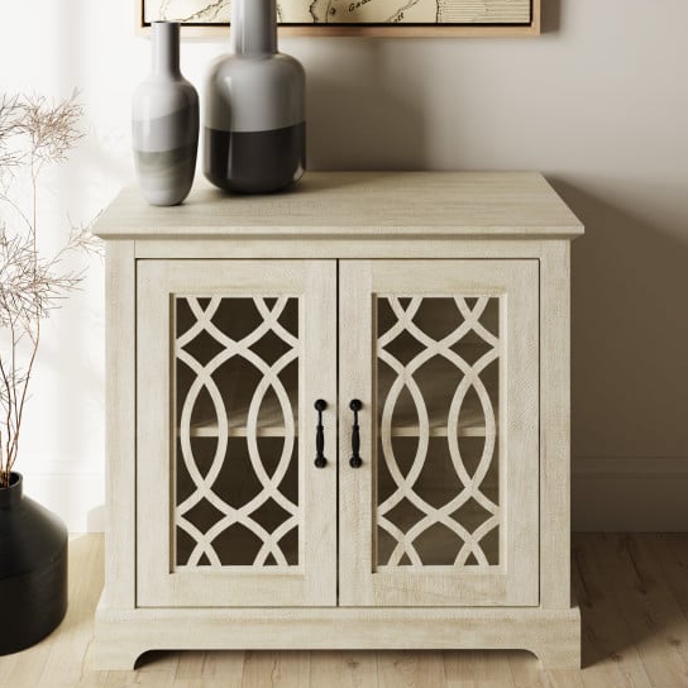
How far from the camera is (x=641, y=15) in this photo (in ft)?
9.03

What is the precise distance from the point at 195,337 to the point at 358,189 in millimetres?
510

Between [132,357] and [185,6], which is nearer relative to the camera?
[132,357]

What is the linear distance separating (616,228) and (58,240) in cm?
128

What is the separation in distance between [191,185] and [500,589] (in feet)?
3.21

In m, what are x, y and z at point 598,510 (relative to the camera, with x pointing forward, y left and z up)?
(3.01, -0.61, -0.40)

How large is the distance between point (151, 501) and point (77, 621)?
43 centimetres

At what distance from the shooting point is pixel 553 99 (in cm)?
280

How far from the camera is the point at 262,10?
247cm

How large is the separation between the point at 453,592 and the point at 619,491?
0.77 meters

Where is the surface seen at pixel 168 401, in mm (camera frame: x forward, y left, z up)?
(2325, 327, -107)

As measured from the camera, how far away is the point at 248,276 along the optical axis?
2279 mm

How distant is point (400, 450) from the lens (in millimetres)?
2364

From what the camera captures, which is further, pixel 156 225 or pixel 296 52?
pixel 296 52

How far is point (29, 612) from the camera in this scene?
8.16 feet

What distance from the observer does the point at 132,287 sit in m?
2.28

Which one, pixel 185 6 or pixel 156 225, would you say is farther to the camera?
pixel 185 6

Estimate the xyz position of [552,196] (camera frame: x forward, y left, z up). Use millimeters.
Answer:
(2484, -414, 294)

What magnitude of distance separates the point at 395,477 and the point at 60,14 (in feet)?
4.22

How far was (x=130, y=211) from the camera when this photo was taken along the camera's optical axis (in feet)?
7.73

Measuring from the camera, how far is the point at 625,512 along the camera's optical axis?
9.87ft
